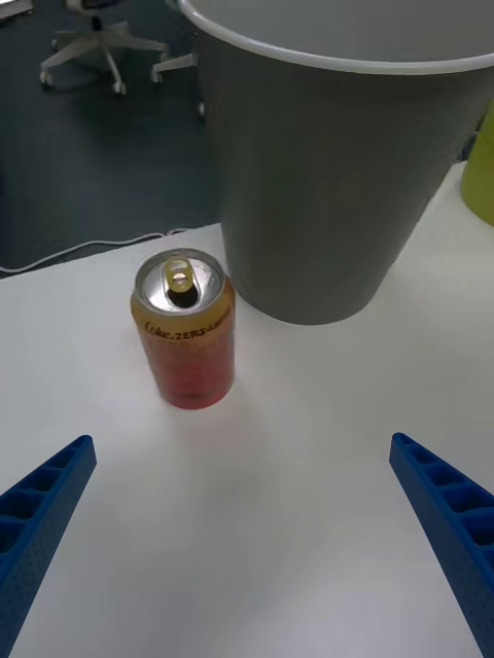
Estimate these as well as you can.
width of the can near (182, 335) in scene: 61 mm.
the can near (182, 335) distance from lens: 235 mm.
